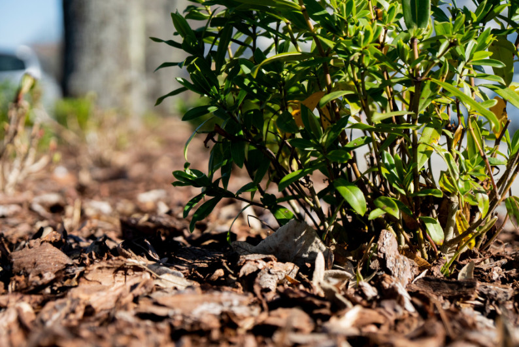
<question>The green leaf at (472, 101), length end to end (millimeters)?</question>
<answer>roughly 69 mm</answer>
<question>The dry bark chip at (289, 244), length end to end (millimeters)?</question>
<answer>roughly 91 mm</answer>
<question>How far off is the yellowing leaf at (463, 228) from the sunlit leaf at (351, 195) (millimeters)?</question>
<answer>roughly 152 mm</answer>
